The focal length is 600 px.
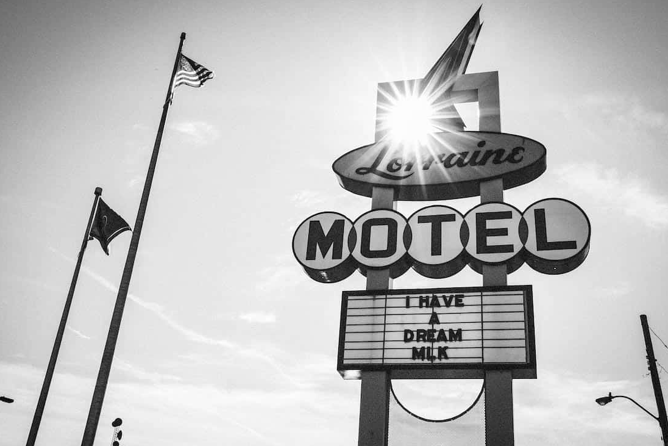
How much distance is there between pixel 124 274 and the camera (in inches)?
503

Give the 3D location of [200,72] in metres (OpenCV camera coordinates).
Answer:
(-3.61, -4.04, 16.25)

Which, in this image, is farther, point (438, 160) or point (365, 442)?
point (438, 160)

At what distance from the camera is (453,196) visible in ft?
47.5

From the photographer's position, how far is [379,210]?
1399cm

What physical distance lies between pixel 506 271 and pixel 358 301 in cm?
323

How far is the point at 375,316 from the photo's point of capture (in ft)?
41.9

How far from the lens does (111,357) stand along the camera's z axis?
1186 cm

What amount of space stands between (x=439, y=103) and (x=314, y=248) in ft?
16.6

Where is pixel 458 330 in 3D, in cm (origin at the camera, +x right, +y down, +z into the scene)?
(250, 218, 1211)

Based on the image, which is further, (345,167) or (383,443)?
(345,167)

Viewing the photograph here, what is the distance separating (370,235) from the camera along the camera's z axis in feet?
44.8

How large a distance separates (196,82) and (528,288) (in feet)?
32.9

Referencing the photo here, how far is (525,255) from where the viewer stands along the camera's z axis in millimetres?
12588

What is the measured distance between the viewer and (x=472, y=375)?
11992mm

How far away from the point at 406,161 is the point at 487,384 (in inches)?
224

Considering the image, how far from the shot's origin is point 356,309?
1299 cm

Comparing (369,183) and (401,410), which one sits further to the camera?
(369,183)

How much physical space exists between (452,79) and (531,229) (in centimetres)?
485

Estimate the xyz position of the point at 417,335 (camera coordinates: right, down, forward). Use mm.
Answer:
(1712, 2305, 12342)

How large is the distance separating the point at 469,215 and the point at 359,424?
5022 millimetres
